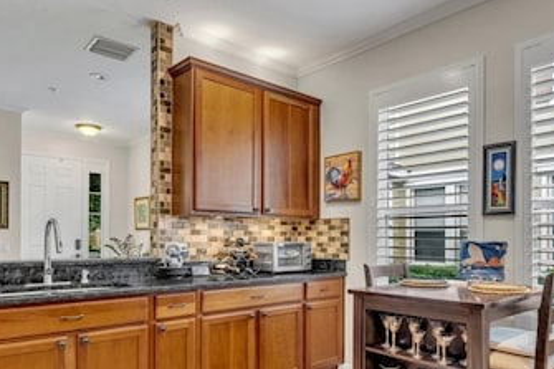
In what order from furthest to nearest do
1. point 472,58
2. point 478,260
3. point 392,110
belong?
point 392,110 > point 472,58 > point 478,260

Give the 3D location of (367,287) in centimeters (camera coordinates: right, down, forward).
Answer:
(53, 59, 233)

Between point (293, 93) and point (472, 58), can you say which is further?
point (293, 93)

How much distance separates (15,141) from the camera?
3.53 metres

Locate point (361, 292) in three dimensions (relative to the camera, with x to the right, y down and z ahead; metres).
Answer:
(0.46, 0.58, 2.18)

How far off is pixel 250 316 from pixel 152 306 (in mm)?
727

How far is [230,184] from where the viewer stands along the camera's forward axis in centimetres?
344

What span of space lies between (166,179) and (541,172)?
2.57 metres

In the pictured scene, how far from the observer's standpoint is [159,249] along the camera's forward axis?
323 cm

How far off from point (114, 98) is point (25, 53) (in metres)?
0.67

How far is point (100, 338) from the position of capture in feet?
7.63

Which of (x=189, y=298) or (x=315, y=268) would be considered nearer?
(x=189, y=298)

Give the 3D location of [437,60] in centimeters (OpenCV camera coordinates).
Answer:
(119, -89, 319)

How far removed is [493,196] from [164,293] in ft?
7.15

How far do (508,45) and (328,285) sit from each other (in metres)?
2.18

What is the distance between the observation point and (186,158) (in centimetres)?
328

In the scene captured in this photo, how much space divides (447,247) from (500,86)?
3.68 feet

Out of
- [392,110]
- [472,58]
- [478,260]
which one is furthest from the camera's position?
[392,110]

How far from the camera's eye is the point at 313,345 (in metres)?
3.30

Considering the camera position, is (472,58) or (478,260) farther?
(472,58)

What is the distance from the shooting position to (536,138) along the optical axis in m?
2.53

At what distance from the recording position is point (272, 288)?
313cm

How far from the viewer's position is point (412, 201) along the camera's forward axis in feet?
10.6
